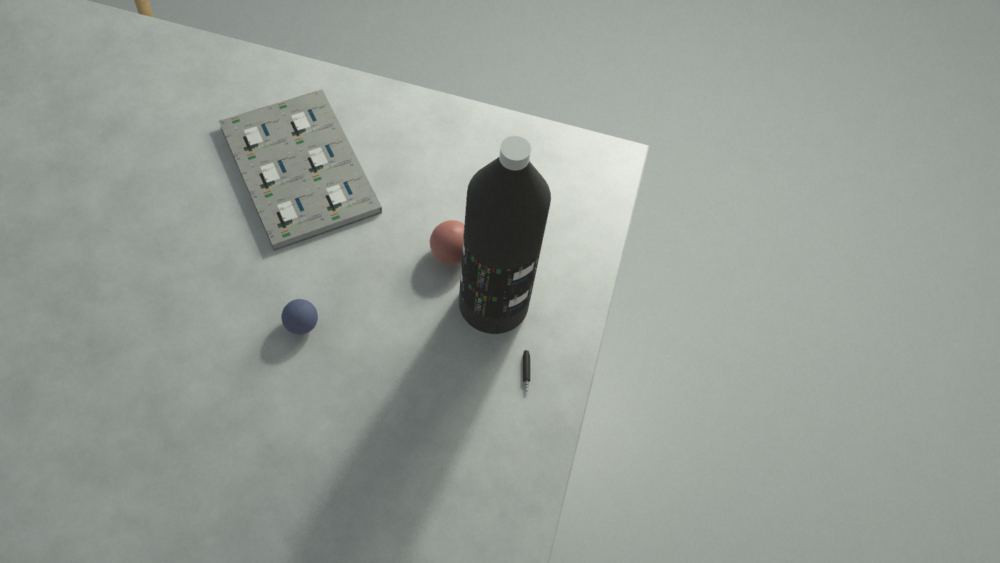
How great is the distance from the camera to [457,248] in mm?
1165

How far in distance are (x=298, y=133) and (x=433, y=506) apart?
54.2 centimetres

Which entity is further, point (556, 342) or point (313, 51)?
point (313, 51)

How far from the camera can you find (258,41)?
2.334m

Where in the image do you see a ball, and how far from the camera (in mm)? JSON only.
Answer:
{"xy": [299, 316], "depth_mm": 1109}

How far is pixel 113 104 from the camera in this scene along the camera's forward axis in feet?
4.253

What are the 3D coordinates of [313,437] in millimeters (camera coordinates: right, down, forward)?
(-213, 178, 1078)

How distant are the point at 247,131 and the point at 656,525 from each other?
1.060 metres

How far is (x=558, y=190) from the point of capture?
1.279 metres

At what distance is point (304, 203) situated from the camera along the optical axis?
122.1 centimetres

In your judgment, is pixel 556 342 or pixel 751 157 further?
pixel 751 157

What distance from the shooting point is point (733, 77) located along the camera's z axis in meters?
2.392

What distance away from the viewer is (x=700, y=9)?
2506mm

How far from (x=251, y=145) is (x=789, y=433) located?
122.7 centimetres

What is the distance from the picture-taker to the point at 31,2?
1.379 meters

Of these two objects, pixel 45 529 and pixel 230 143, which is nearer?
pixel 45 529

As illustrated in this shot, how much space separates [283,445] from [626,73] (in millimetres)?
1583

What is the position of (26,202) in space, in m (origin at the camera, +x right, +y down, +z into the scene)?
(-0.605, -0.101, 1.207)
